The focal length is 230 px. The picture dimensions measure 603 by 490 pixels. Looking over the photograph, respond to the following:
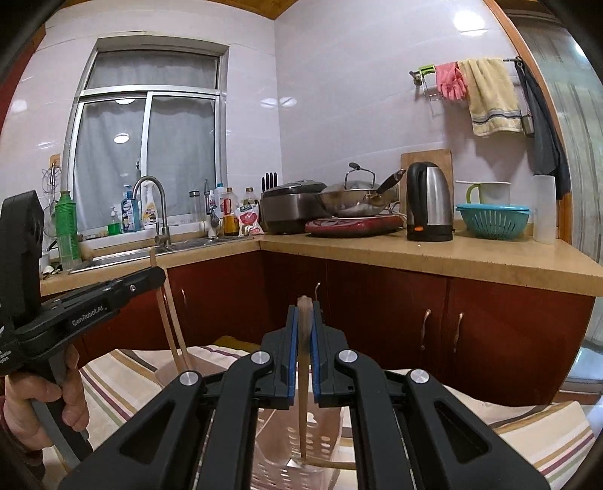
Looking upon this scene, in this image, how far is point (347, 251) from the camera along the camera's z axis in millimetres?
602

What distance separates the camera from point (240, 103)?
139.0 cm

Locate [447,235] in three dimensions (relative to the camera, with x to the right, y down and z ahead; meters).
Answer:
(0.419, -0.055, 0.573)

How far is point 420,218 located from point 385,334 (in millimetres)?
329

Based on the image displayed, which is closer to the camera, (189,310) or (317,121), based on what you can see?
(189,310)

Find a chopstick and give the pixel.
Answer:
(302, 407)

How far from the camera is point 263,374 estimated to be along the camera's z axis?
70 millimetres

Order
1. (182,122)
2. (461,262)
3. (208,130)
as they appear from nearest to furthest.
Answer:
(461,262) < (182,122) < (208,130)

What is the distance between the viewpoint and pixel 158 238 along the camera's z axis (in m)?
1.02

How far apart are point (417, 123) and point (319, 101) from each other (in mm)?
717

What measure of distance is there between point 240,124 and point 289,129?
36.9cm

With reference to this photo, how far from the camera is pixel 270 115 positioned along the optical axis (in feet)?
5.13

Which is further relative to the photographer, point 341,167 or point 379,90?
point 341,167

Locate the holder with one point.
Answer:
(298, 441)

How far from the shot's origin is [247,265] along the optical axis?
92.0 cm

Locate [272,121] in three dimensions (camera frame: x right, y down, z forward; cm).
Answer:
(-23.0, -104.1, 158.5)

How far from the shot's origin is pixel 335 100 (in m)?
1.18

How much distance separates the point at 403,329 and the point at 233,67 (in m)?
1.96

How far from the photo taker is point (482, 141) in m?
0.65
